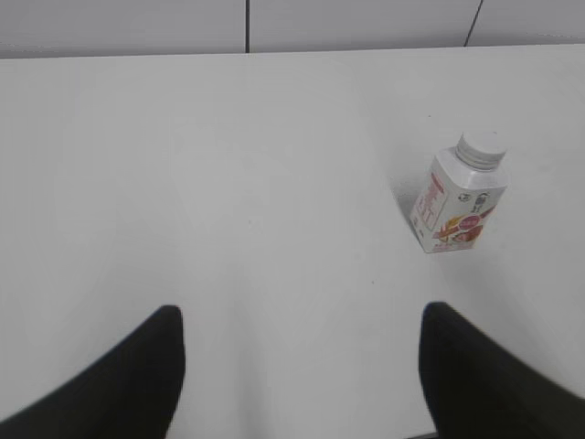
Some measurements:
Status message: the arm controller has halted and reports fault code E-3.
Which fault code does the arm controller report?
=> Fault code E-3
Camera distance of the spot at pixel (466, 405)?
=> Looks like 3.7 inches.
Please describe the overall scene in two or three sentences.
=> A small, pale bottle with colourful printing stands on the right side of a plain white surface. Two dark, blurred gripper fingers extend into view from the bottom corners. The remainder of the surface is empty.
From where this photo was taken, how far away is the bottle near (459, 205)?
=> The bottle near (459, 205) sits about 16.0 inches away.
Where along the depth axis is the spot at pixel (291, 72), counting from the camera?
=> About 27.0 inches from the camera.
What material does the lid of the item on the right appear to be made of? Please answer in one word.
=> Plastic
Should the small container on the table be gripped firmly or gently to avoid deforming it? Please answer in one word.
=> Gently
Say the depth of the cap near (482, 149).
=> About 15.0 inches.
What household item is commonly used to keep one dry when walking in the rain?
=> An umbrella
